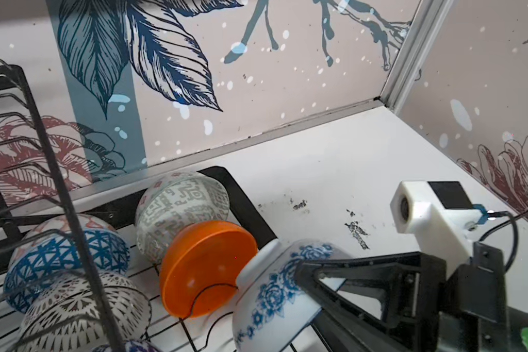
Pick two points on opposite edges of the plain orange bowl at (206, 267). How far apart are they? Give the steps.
Real size ≈ 11.5 cm
Edge pixels: (177, 317), (228, 221)
Apparent size = √((228 - 177)² + (317 - 221)²) = 109 px
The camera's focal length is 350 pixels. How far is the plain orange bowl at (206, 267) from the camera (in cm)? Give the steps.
Distance from the camera = focal length · real size / apparent size = 350 · 11.5 / 109 = 36.9 cm
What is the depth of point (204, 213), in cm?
46.0
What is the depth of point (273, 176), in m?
0.57
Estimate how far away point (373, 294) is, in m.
0.23
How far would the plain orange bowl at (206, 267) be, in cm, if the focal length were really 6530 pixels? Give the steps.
Distance from the camera = focal length · real size / apparent size = 6530 · 11.5 / 109 = 688.9 cm
